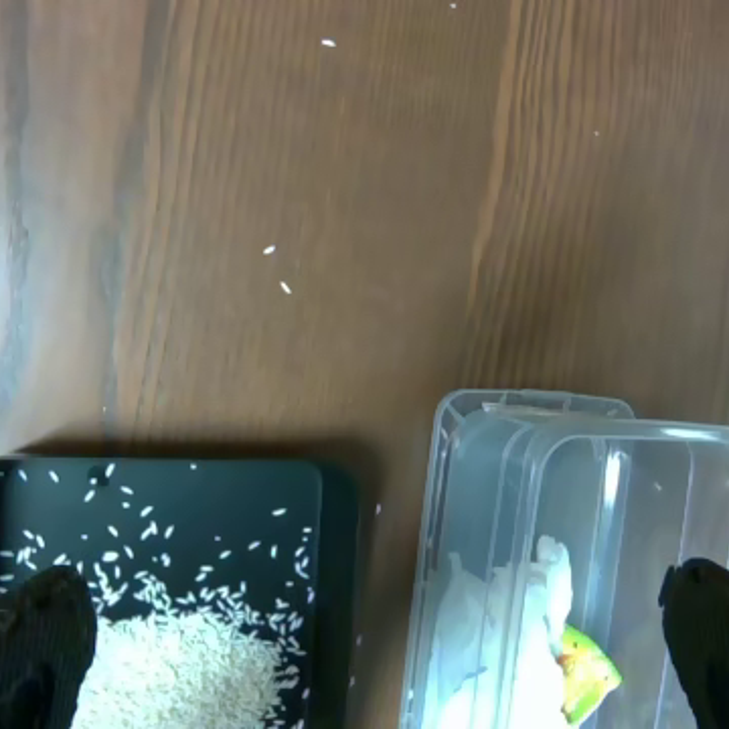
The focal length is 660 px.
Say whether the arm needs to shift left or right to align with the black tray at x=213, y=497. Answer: Left.
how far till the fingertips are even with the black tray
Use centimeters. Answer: 21.1 cm.
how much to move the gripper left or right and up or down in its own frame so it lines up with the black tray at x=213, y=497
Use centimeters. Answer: 8.4 cm to the left and 14.3 cm down.
